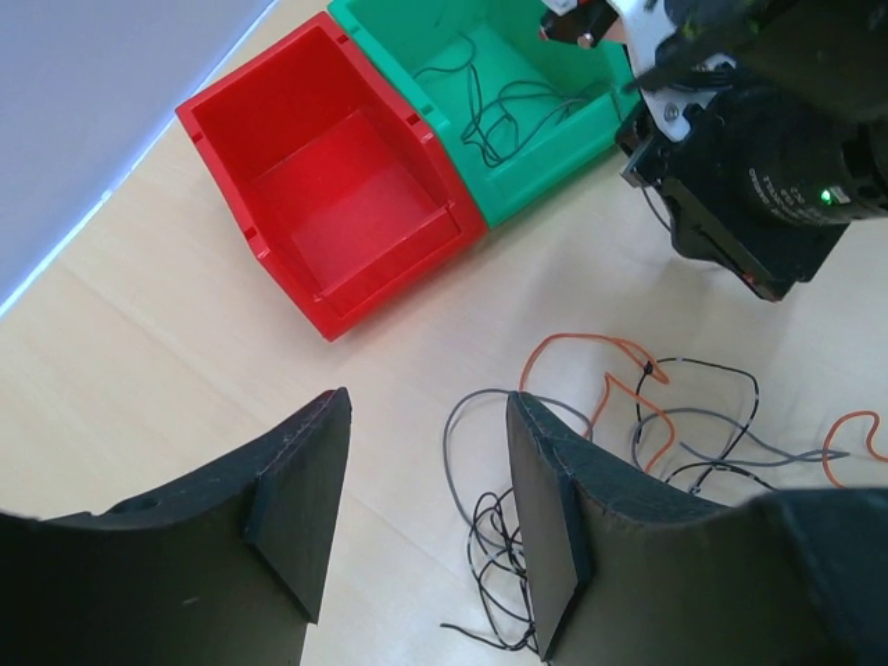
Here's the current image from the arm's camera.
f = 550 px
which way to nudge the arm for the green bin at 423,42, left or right Pretty sure it's left.
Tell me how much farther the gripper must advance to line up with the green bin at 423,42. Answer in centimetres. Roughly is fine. It's 35 centimetres.
